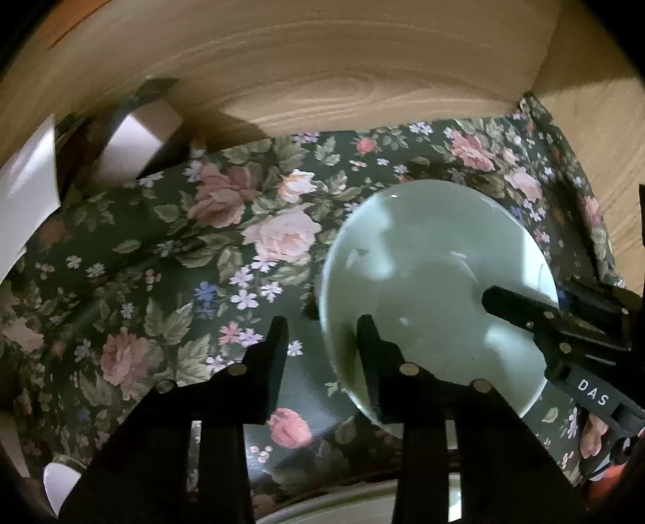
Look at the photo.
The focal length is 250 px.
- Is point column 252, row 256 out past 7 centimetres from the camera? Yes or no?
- Yes.
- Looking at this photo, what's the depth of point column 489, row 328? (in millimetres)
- 131 millimetres.
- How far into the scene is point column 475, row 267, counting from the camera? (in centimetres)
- 14.8 centimetres.
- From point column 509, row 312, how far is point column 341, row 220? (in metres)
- 0.132 metres.
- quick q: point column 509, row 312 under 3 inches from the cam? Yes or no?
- No.
